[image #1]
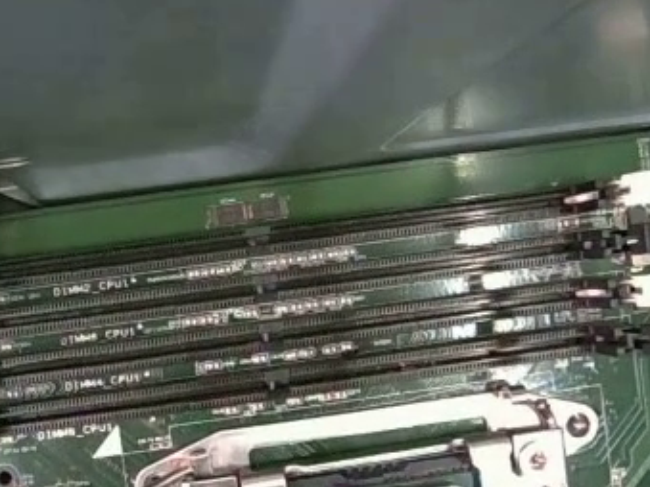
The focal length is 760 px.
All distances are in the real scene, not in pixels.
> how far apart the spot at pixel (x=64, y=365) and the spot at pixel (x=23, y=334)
1.1 centimetres
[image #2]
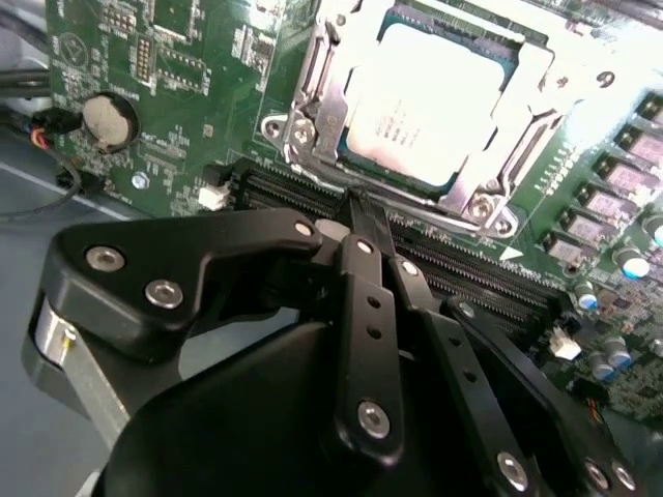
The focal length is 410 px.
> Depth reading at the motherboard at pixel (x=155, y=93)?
16.2 centimetres
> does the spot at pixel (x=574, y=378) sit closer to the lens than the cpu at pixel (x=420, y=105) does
no
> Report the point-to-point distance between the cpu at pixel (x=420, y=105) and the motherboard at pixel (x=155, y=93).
10.3 centimetres
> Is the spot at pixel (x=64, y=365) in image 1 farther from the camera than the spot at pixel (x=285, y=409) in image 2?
yes
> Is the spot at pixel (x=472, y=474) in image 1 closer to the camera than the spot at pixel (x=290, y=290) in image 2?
no
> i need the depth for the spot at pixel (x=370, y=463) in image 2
5.9 centimetres
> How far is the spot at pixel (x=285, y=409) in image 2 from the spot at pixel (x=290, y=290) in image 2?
4.6 centimetres
